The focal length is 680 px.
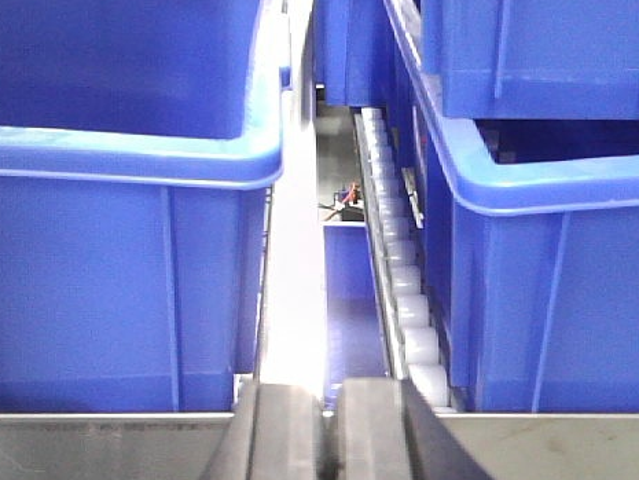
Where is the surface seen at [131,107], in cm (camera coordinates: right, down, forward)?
(-16.5, -11.6, 59.6)

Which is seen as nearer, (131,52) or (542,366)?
(542,366)

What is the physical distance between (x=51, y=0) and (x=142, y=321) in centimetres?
34.6

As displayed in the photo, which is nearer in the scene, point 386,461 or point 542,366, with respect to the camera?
point 386,461

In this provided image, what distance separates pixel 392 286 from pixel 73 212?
0.912 ft

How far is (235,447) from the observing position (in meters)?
0.096

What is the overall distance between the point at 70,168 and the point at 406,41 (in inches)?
11.52

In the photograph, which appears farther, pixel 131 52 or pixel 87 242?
pixel 131 52

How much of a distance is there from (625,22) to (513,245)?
142 millimetres

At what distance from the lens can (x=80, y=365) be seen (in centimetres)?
34.6

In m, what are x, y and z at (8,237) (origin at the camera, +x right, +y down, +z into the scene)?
(-0.138, -0.001, 0.302)

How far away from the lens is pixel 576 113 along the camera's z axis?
0.389m

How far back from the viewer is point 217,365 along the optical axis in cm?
35.2

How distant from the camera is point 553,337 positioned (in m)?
0.340

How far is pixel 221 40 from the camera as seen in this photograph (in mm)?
570

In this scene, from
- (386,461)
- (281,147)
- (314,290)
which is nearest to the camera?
(386,461)

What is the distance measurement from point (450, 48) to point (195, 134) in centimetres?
30.5

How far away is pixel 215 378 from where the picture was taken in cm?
35.6

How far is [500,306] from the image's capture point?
332 mm

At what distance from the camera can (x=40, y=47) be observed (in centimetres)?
56.9

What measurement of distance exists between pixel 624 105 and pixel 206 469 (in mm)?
360

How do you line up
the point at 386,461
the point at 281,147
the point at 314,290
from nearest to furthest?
the point at 386,461, the point at 281,147, the point at 314,290

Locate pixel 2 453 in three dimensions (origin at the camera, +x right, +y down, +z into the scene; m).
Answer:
(-0.167, 0.112, 0.360)
